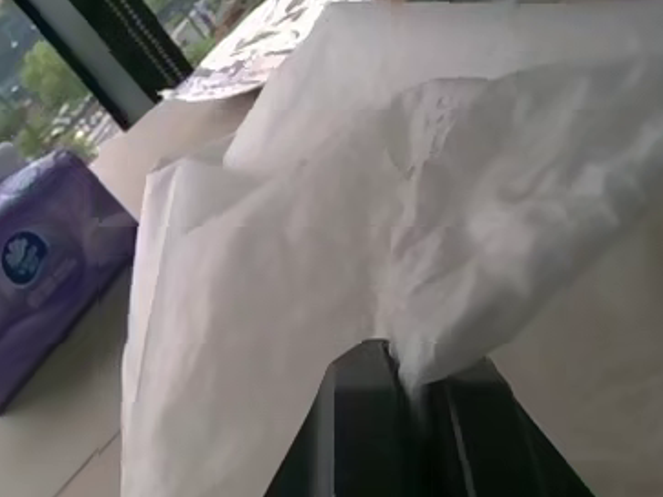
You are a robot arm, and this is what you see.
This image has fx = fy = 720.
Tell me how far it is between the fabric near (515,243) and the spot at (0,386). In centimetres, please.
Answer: roughly 37.5 cm
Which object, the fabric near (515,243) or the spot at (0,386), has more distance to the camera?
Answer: The spot at (0,386) lies farther out.
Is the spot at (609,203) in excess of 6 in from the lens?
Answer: no
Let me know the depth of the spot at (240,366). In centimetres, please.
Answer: Depth: 13.2 cm.
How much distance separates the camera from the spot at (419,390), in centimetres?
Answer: 7.5 cm from the camera.
